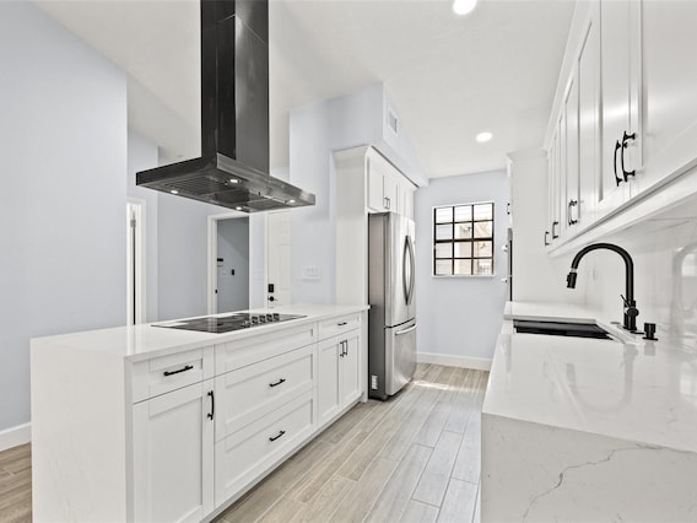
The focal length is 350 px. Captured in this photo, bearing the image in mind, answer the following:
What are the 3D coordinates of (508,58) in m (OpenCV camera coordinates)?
(1.16, -1.48, 2.61)

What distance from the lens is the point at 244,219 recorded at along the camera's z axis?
20.0 ft

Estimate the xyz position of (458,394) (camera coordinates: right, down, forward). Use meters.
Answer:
(1.12, 1.37, 3.66)

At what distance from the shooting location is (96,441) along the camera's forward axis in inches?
53.1

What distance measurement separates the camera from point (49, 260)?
2505mm

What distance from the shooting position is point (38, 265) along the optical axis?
2.44m

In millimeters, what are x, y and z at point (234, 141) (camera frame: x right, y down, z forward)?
(-711, -745, 2142)

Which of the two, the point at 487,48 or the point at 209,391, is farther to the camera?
the point at 487,48

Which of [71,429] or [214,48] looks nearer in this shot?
[71,429]

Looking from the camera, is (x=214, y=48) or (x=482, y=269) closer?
(x=214, y=48)

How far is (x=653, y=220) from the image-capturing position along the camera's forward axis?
4.01ft

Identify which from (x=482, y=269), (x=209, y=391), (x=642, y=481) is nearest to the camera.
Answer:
(x=642, y=481)

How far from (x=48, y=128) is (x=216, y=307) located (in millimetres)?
3682

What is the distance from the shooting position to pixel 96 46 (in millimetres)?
2750

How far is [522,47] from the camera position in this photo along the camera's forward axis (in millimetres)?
2486

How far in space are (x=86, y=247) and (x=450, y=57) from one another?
321cm

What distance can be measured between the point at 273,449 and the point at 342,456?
55cm

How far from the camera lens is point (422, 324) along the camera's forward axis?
5.06 metres

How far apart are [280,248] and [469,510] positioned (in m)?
3.31

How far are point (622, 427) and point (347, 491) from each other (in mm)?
1752

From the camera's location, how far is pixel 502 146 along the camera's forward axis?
4.03 meters

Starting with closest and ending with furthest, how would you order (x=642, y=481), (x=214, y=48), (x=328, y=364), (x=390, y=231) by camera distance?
(x=642, y=481), (x=214, y=48), (x=328, y=364), (x=390, y=231)

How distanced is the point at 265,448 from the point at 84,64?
10.6 ft
